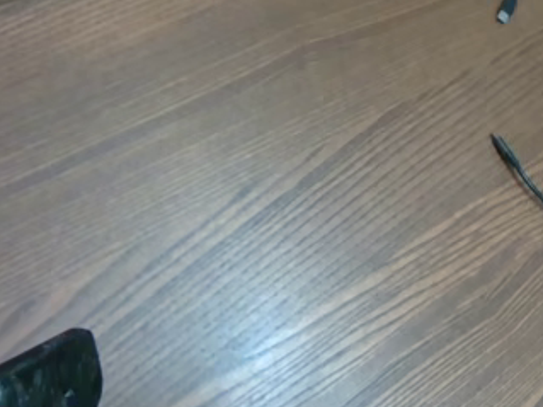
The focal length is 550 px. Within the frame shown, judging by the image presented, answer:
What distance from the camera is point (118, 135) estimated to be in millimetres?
499

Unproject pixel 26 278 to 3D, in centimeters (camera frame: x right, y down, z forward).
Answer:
(-17.6, 5.4, 45.1)

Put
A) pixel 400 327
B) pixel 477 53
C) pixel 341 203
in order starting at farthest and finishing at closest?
pixel 477 53 > pixel 341 203 > pixel 400 327

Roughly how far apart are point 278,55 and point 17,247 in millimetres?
275

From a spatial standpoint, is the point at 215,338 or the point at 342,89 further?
the point at 342,89

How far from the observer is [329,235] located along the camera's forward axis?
48.1cm

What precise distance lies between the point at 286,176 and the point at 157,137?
0.115 metres

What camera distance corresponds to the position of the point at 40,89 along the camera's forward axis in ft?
1.663

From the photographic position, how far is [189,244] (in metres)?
0.470

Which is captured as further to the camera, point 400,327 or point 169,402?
point 400,327

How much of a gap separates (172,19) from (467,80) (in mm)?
302

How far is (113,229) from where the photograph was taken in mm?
469

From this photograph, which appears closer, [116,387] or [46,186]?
[116,387]

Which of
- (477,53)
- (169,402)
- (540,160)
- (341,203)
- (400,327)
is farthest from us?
(477,53)

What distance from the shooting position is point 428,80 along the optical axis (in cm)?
55.0

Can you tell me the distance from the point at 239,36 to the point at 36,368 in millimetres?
496

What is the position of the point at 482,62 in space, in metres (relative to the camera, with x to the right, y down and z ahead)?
(0.229, -0.154, 0.567)

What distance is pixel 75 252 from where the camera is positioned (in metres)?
0.460

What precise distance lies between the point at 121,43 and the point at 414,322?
1.189ft

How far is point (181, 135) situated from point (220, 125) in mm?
35

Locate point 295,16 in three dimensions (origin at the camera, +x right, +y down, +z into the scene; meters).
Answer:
(0.025, -0.192, 0.563)

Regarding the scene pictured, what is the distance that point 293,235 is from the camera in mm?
479

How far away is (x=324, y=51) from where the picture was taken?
551 mm
